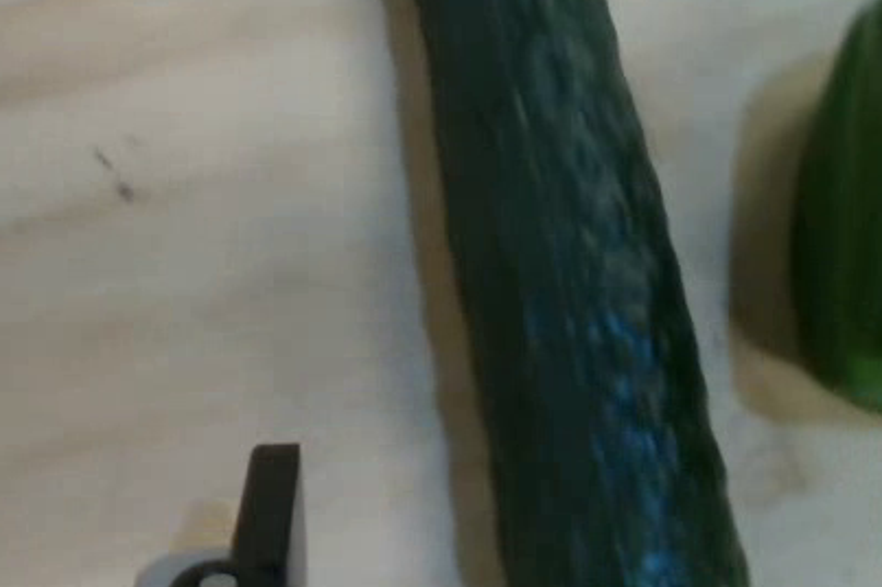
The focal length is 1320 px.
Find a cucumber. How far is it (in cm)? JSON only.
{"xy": [618, 537], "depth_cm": 21.3}
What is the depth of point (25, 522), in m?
0.243
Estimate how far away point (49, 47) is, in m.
0.269
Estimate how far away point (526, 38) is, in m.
0.241
